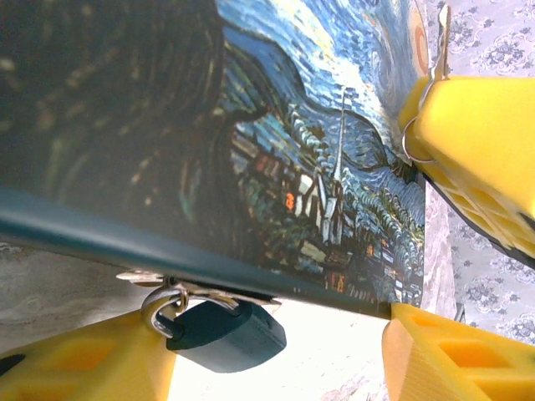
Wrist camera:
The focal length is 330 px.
The teal-blue padlock near (224, 336) is on the left or the right of the end effector?
(a) right (b) left
Answer: (b)
